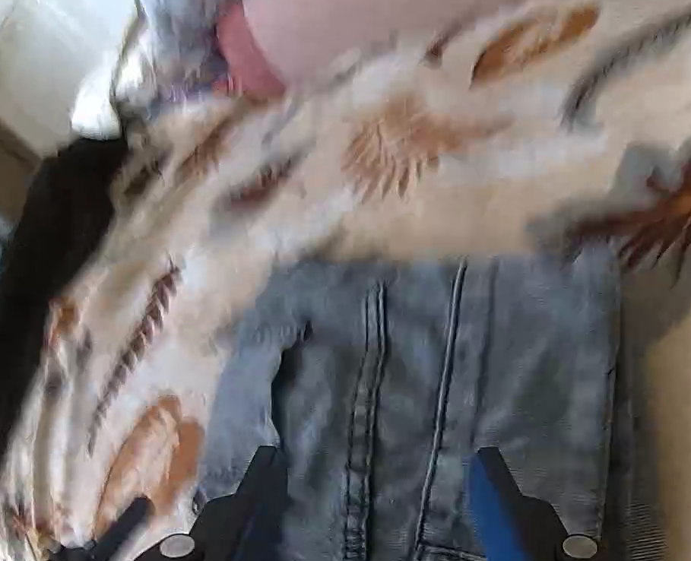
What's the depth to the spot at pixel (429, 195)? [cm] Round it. Roughly 34 cm from the viewpoint.
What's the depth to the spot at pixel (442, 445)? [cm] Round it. Roughly 17 cm from the viewpoint.
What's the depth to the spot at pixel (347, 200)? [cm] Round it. Roughly 40 cm from the viewpoint.
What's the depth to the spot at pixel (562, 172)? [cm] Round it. Roughly 29 cm from the viewpoint.
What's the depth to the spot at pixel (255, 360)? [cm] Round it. Roughly 25 cm from the viewpoint.
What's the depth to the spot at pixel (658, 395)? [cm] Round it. Roughly 17 cm from the viewpoint.
